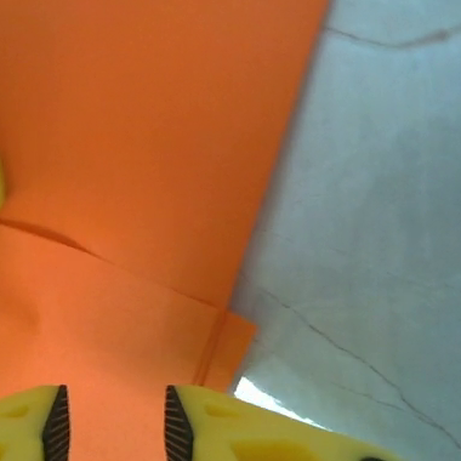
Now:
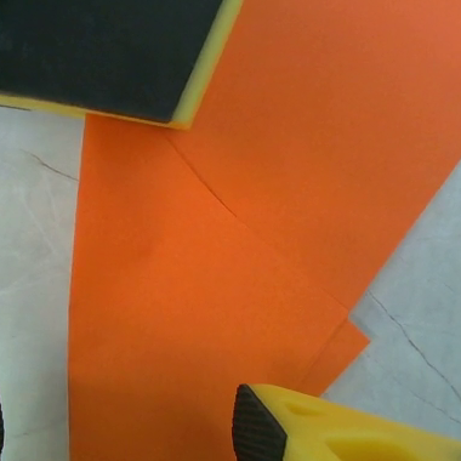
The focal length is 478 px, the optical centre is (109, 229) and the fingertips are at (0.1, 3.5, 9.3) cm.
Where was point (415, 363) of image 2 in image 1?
[323, 348]
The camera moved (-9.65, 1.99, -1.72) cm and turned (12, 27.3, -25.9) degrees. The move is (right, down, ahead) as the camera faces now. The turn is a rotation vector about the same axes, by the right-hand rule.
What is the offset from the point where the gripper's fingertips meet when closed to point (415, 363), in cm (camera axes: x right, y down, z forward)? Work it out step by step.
Same point in image 1: (323, 348)
Lens distortion: small
Without the rotation = (323, 348) rotated by (-12, -27.3, 25.9) degrees = (0, 483)
Parallax in x = 0 - 415 = -415 px
Pixels from centre = 0 - 109 = -109 px
Depth = (focal length * move right - pixels from centre * move ahead) / parallax = (478 * (-9.65) - (-109) * (-1.72)) / (-415) = (-4612.7 - 187.48) / (-415) = -4800.18 / (-415) = 11.6 cm
Right of the camera = (x - centre x) * depth / focal length = (415 - 109) * 11.6 / 478 = 7.4 cm
Down from the camera = (y - centre y) * depth / focal length = (363 - 229) * 11.6 / 478 = 3.3 cm
From the fingertips = (right, down, depth) - fingertips = (7.4, 3.3, 11.6) - (0.1, 3.5, 9.3) = (7.3, -0.2, 2.3) cm
Would closing now pinch that exact spot? no
